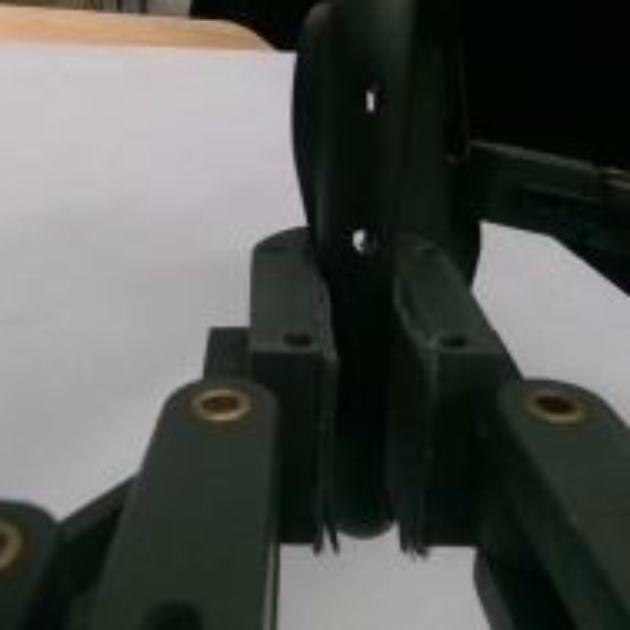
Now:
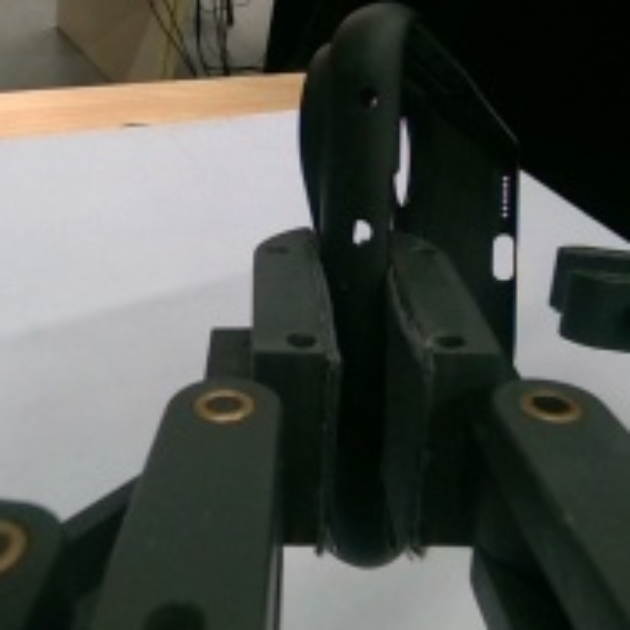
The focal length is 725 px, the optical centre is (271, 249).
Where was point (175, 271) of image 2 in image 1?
[25, 187]
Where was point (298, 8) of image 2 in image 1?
out of view
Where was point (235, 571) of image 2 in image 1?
on the gripper
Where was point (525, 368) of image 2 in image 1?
hidden
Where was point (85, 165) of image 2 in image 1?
out of view
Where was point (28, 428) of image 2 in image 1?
out of view
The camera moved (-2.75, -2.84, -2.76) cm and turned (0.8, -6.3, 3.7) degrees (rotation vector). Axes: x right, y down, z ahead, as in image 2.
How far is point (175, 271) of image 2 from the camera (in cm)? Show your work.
Same point in image 1: (25, 187)
Lens distortion: small
Corrected for the turn = (25, 187) rotated by (-0.8, 6.3, -3.7) degrees = (108, 212)
Disparity in x = 108 − 175 = -67 px
Pixels from centre = 108 − 271 = -163 px
Depth = (focal length × move right − pixels from centre × move ahead) ÷ disparity = (725 × (-2.75) − (-163) × (-2.76)) ÷ (-67) = (-1993.75 − 449.88) ÷ (-67) = -2443.63 ÷ (-67) = 36.5 cm
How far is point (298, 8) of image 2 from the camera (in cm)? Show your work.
Same point in image 1: out of view, so can't triangulate
Depth by eye ≈ 146.4 cm
